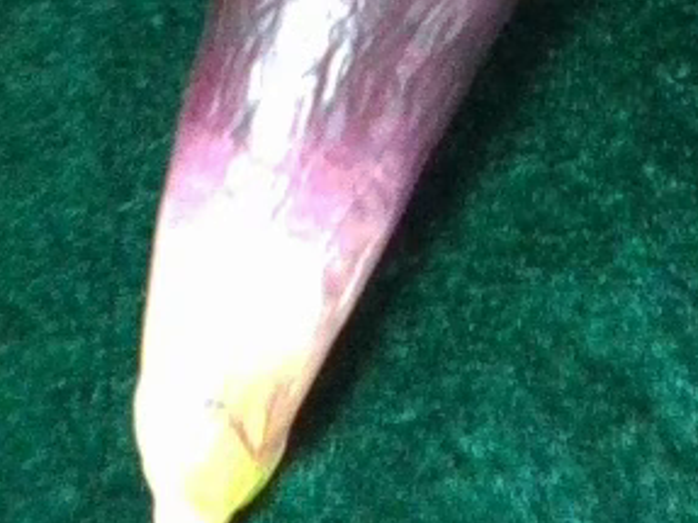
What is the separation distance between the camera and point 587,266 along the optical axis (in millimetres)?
254

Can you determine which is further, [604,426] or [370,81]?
[604,426]

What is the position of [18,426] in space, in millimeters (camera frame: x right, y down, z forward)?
(-61, 30, 272)

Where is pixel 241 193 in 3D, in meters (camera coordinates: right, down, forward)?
(-0.016, -0.010, 0.220)

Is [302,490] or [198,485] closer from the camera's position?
[198,485]

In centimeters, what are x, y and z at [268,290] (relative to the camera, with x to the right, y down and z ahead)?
(-1.2, 0.4, 22.5)

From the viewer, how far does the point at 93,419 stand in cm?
27.0

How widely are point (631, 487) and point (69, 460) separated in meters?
0.101

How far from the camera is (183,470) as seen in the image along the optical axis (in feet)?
0.804

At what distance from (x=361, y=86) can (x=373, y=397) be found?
7.2cm

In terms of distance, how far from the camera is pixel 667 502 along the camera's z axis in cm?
26.2

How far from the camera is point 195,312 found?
0.230 metres

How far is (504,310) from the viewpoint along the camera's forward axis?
0.257 metres

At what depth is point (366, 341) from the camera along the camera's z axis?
261mm

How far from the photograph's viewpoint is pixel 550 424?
261 mm

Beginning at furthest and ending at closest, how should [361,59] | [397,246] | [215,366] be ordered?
1. [397,246]
2. [215,366]
3. [361,59]

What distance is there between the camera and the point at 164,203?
23.3 centimetres

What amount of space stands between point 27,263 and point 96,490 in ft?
0.144

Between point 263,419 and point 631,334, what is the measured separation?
66 mm

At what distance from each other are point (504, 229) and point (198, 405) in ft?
0.200

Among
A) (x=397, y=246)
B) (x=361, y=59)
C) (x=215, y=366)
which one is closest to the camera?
(x=361, y=59)

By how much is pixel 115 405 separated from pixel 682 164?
0.356 feet
